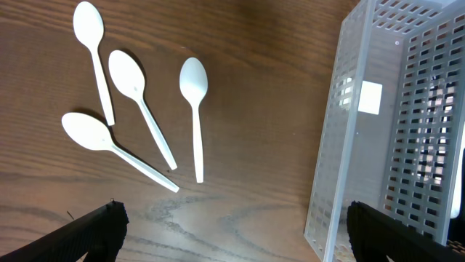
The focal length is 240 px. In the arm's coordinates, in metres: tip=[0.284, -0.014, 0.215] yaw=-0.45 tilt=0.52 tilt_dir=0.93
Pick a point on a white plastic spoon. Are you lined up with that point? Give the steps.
White plastic spoon: pixel (192, 77)
Going straight down, the gripper lands at: (215, 165)
Error right in the image ≈ -0.032 m
Error up in the image ≈ 0.118 m
Image right, in the arm's axes = (cos(yaw), sin(yaw)) = (cos(-0.45), sin(-0.45)) = (0.900, -0.435)
Image up, in the arm's axes = (-sin(yaw), cos(yaw)) = (0.435, 0.900)
Move = error right * image right + error up * image up = -0.032 * (0.900, -0.435) + 0.118 * (0.435, 0.900) = (0.023, 0.120) m
New position = tip + move = (0.284, -0.014) + (0.023, 0.120) = (0.307, 0.106) m
Distance to move = sqrt(0.023^2 + 0.120^2) = 0.122 m
Lined up (within 0.02 m)? 0.122 >= 0.02, so no
